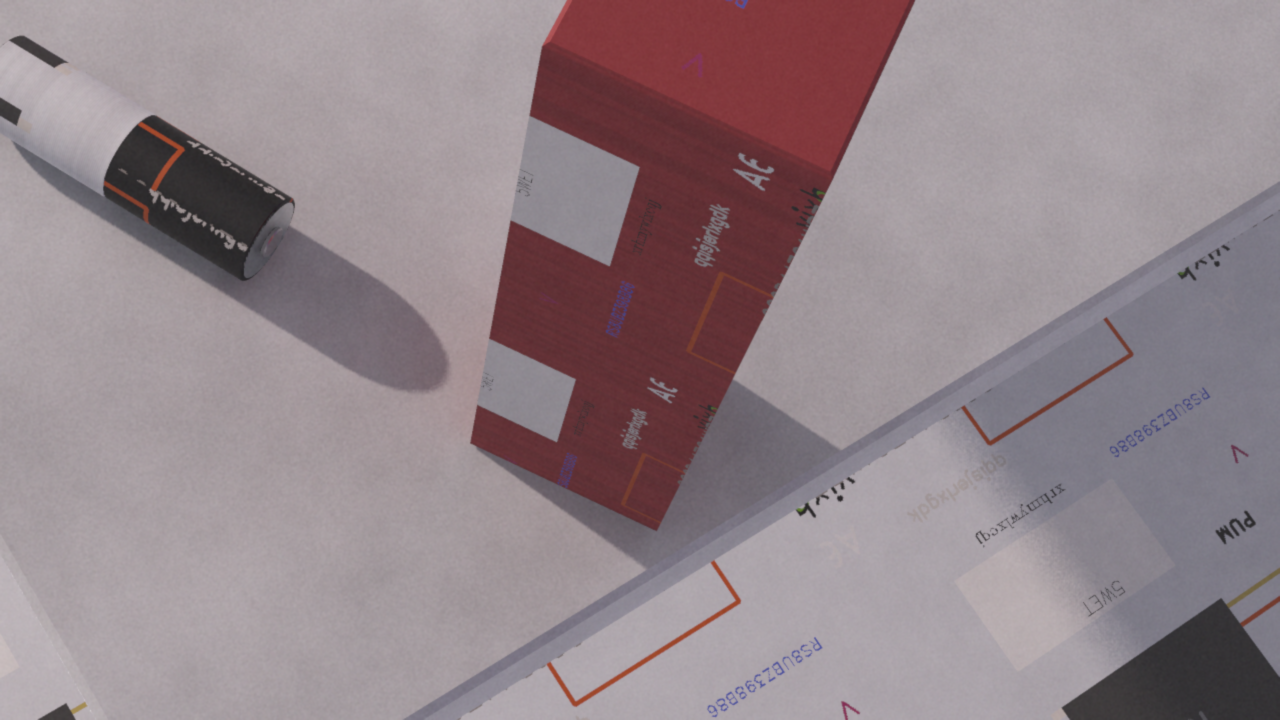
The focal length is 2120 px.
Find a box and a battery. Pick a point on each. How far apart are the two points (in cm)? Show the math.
Box: at (662, 224), depth ≈ 32.7 cm
Battery: at (139, 160), depth ≈ 44.9 cm
Gap across the image ≈ 11.2 cm
Depth gap = 44.9 - 32.7 = 12.2 cm
Distance = √(gap across the image² + depth gap²) = √(11.2² + 12.2²) = 16.6 cm
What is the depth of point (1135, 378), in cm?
126.7
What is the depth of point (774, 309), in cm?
47.9
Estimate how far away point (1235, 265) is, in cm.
130.4
